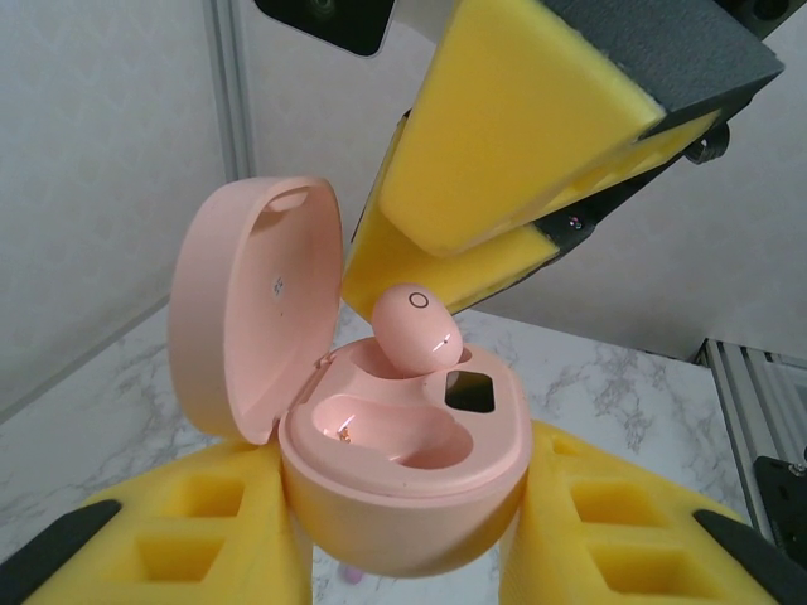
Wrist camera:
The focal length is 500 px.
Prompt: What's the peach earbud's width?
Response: 1.5 centimetres.

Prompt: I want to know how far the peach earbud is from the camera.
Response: 9.2 centimetres.

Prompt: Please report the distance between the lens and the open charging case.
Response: 6.0 centimetres.

